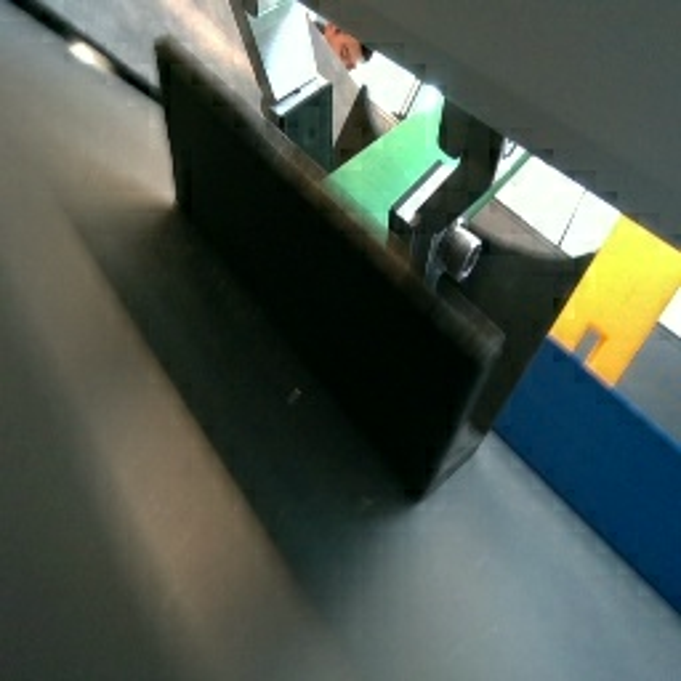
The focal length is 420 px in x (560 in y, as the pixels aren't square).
Prompt: Distance between the board at (599,466) and point (426,293) please
I need it in meters.
Response: about 0.185 m

Prompt: How far is point (549,442) located from the fixture at (320,293), in meters?
Response: about 0.174 m

Prompt: What's the distance to the board at (599,466) from the camera position, in meters?
Response: about 0.212 m

Prompt: Which one is closer up, the fixture at (320,293) or point (285,498)?
Response: point (285,498)

